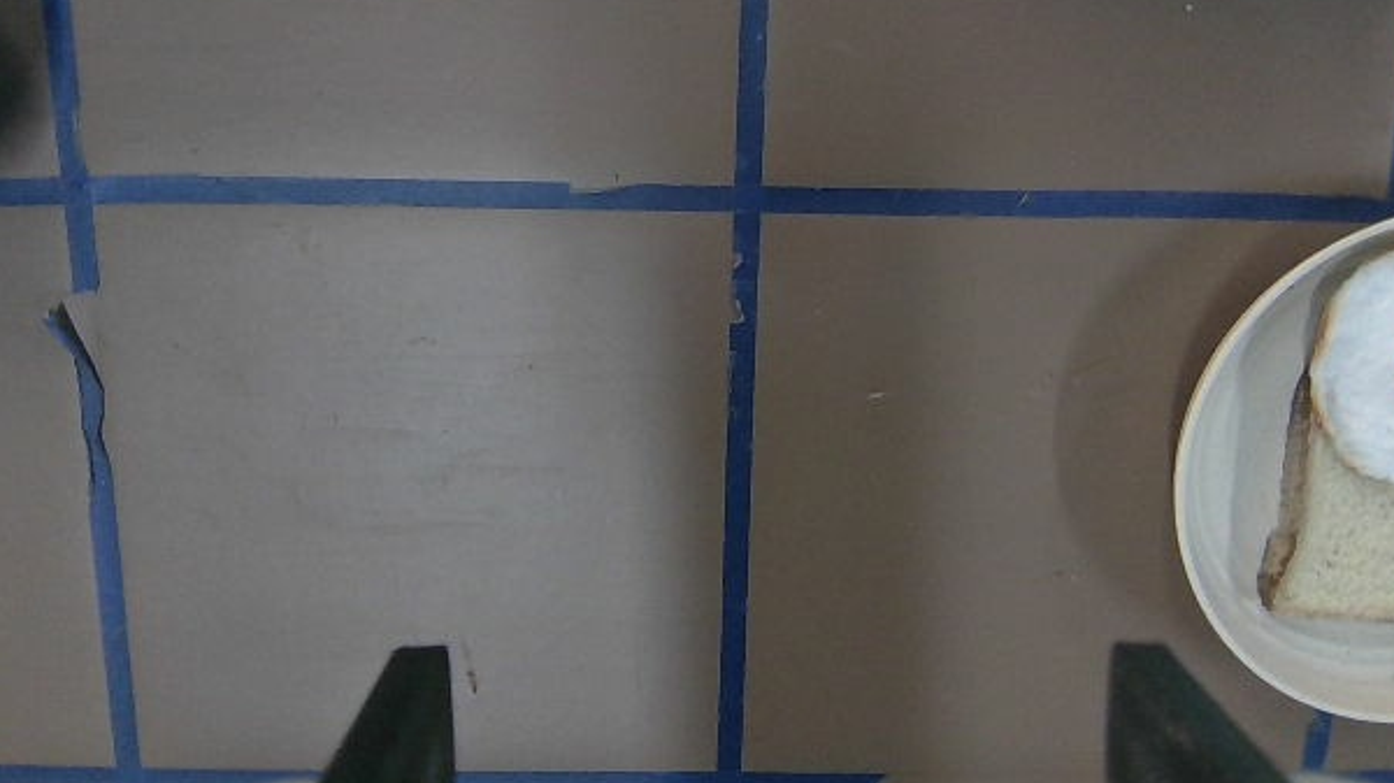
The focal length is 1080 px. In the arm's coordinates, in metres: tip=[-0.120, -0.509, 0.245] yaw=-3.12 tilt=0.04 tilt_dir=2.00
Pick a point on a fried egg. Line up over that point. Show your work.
Fried egg: pixel (1369, 352)
Spot straight below the gripper: (714, 340)
Error right in the image: about 0.230 m
Error up in the image: about -0.004 m
Image right, in the arm's axes = (cos(yaw), sin(yaw)) = (cos(-3.12), sin(-3.12)) = (-1.000, -0.022)
Image up, in the arm's axes = (-sin(yaw), cos(yaw)) = (0.022, -1.000)
Move = error right * image right + error up * image up = 0.230 * (-1.000, -0.022) + (-0.004) * (0.022, -1.000) = (-0.230, -0.001) m
New position = tip + move = (-0.120, -0.509) + (-0.230, -0.001) = (-0.350, -0.510) m
Length of the move = sqrt((-0.230)^2 + (-0.001)^2) = 0.230 m
Lined up to begin with (within 0.02 m)? 0.230 >= 0.02, so no
